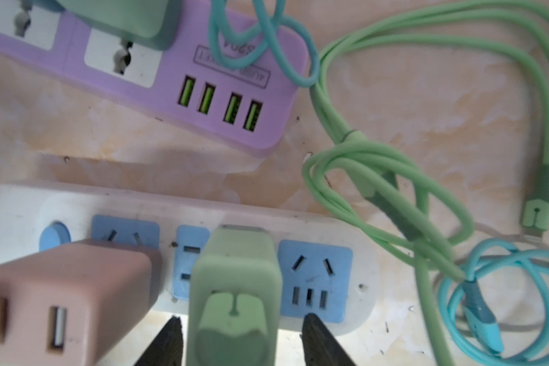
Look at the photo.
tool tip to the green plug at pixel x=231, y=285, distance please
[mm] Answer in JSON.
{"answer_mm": 35}
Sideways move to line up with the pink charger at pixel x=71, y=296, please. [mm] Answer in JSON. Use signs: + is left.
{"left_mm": 47}
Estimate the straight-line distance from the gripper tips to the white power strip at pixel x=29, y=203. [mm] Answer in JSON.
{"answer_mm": 114}
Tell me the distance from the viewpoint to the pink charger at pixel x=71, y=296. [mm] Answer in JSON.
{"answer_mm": 66}
